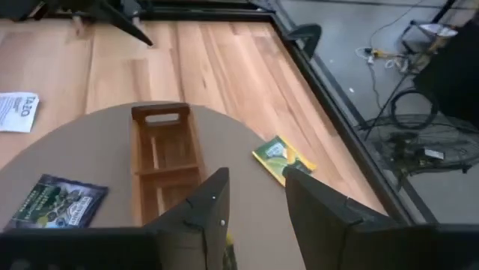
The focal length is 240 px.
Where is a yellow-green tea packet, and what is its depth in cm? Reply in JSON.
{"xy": [277, 154], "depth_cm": 35.4}
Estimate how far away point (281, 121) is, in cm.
40.4
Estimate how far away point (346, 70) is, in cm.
202.7
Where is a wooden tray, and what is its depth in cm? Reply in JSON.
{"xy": [167, 157], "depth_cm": 31.9}
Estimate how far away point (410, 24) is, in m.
2.624
